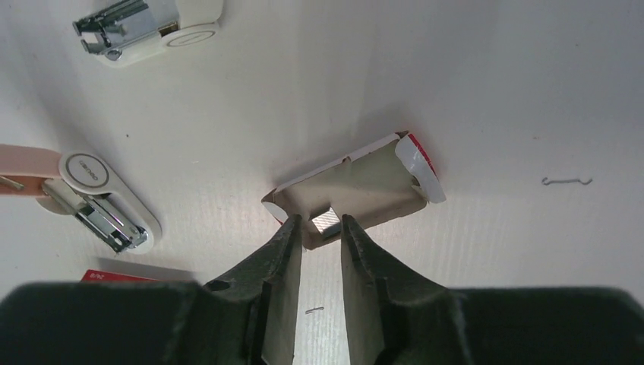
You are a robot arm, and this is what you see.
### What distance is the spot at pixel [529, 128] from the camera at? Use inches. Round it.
roughly 6 in

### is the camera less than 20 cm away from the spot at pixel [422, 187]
yes

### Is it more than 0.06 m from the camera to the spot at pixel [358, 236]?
yes

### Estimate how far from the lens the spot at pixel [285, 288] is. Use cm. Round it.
roughly 8 cm

